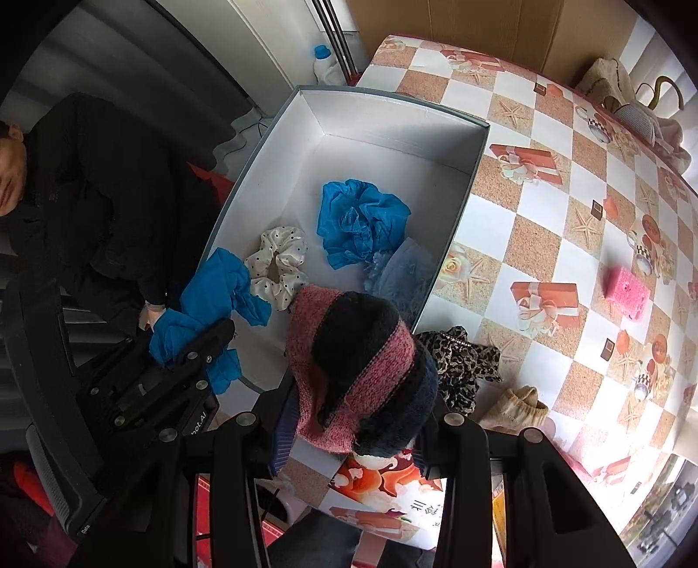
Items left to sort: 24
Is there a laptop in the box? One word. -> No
how about pixel [491, 400], is it farther than 20 cm from the camera
Reply YES or NO. -> YES
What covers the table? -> a checkered tablecloth with starfish
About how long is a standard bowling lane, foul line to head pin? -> about 60 feet (18 m)
Tell me the distance from the camera to pixel [564, 333]. [centimeters] -> About 23.5 cm
Give the 3D distance separating pixel [390, 125] and the striped knit sock @ [349, 349]. [centimeters] -> About 26.5 cm
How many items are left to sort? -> 24 items
Between the striped knit sock @ [349, 349] and pixel [300, 450], which is further from where the shot was taken? -> Pixel [300, 450]
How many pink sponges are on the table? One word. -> One
